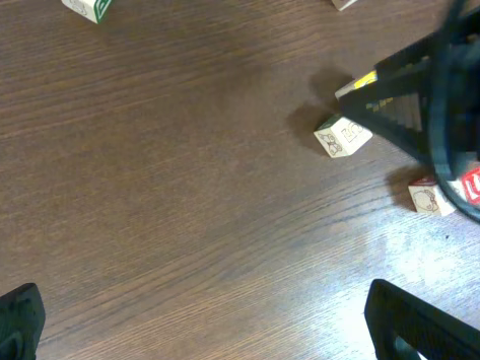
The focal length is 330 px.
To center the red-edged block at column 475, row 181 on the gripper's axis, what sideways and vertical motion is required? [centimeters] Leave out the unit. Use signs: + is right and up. [25.2, -6.1]
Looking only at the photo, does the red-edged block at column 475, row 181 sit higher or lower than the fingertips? higher
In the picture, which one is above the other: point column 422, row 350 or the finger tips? the finger tips
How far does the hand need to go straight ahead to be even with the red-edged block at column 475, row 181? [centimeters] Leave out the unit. 20.6
